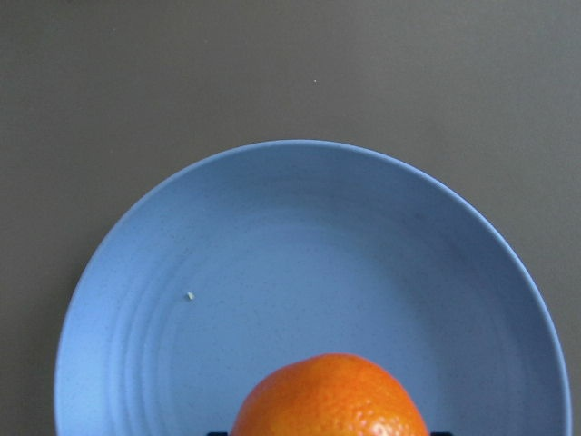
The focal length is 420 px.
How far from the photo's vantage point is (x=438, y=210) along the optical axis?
0.638 feet

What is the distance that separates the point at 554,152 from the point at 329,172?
11.2 cm

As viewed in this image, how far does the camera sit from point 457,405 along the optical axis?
0.648 feet

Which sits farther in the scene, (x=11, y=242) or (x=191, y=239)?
(x=11, y=242)

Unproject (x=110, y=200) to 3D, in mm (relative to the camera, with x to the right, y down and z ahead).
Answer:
(-105, -9, 242)

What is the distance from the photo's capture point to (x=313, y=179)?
0.205 m

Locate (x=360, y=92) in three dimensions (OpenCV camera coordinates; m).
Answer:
(0.037, -0.067, 0.225)

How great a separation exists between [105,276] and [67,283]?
0.182 ft

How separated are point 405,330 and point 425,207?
0.200ft

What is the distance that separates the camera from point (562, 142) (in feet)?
0.680

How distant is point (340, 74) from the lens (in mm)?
228

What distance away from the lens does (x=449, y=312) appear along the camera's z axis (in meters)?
0.201

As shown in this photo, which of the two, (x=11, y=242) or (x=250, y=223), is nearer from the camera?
(x=250, y=223)

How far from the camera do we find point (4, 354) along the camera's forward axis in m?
0.244

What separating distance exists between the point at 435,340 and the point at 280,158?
115 millimetres

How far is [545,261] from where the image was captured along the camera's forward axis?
0.663ft

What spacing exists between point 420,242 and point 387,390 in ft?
0.292

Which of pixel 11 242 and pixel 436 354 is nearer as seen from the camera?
pixel 436 354

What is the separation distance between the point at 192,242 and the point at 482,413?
0.526ft

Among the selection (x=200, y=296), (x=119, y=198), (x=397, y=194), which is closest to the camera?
(x=397, y=194)

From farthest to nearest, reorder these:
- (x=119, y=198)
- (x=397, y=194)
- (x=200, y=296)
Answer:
(x=119, y=198), (x=200, y=296), (x=397, y=194)

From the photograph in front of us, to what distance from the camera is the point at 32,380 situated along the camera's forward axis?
0.239 metres

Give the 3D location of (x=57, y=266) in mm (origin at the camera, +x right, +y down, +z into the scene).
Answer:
(-136, 29, 244)
